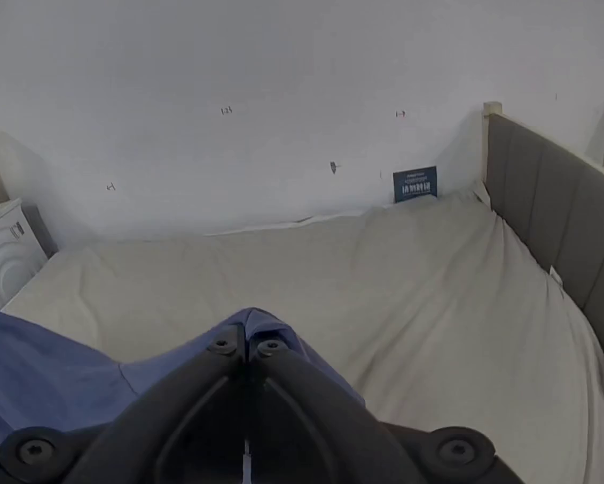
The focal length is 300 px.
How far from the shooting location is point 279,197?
117.3 centimetres

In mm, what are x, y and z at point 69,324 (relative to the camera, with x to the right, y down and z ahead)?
(-739, 307, 780)

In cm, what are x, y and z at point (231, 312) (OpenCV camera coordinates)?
(-18.4, 19.3, 79.6)

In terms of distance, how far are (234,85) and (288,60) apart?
0.211 meters

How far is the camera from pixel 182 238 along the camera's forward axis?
1.181 m

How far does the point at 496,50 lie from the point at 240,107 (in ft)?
3.253

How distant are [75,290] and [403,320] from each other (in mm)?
1115

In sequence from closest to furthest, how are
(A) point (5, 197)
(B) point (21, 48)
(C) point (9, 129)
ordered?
(B) point (21, 48)
(C) point (9, 129)
(A) point (5, 197)

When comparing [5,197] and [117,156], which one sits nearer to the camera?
[117,156]

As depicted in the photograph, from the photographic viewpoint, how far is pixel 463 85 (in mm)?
913

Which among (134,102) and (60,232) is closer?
(134,102)

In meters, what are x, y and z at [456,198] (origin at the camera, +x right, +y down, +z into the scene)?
(0.592, -0.145, 1.069)

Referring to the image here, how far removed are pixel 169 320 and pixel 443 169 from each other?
1.087 m

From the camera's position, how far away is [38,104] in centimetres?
93.6

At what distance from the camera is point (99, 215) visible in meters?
1.264

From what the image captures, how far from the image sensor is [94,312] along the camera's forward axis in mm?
829

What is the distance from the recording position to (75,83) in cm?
89.8

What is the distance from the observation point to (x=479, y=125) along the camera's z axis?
3.240 ft

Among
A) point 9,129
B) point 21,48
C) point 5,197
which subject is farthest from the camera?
point 5,197

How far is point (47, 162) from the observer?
110.5 centimetres

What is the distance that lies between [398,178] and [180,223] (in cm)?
92.5

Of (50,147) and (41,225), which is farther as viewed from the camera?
(41,225)

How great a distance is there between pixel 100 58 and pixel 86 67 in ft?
0.276
